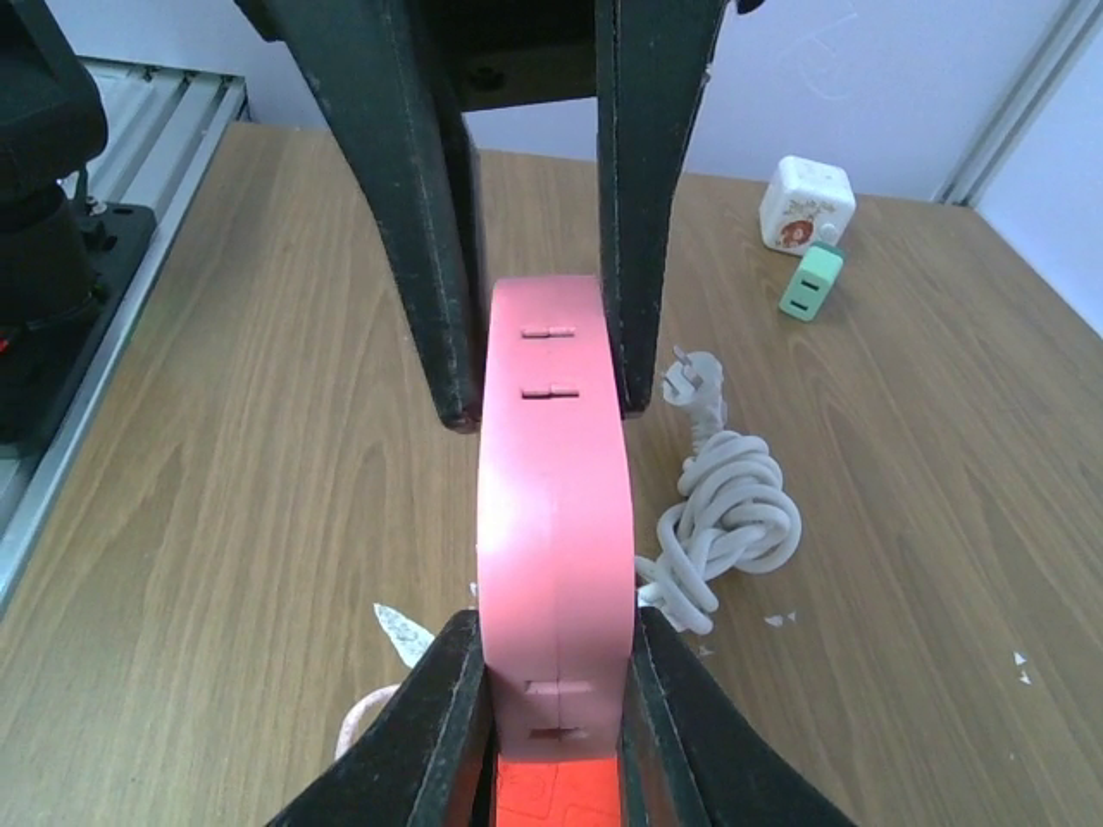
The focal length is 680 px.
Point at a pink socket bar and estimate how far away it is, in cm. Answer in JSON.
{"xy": [557, 578], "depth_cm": 7.2}
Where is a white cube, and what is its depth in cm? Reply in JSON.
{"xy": [810, 205], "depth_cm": 51.2}
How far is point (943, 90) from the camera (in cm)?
63.6
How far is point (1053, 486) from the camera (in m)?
0.412
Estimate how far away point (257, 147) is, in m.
0.514
